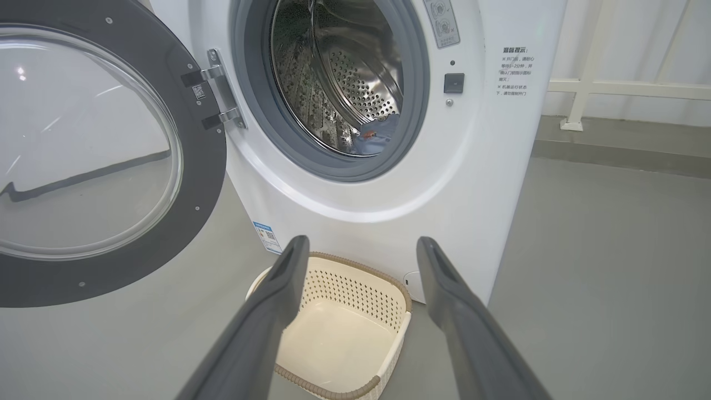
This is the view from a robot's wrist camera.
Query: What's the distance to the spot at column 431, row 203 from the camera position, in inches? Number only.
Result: 15.4
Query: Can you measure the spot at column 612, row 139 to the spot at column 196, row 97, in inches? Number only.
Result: 45.1
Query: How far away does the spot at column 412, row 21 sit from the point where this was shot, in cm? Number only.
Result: 28.4
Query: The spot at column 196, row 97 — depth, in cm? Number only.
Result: 43.0
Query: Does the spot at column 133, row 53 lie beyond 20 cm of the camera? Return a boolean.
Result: true
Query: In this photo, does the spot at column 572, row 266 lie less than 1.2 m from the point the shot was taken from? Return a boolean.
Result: true
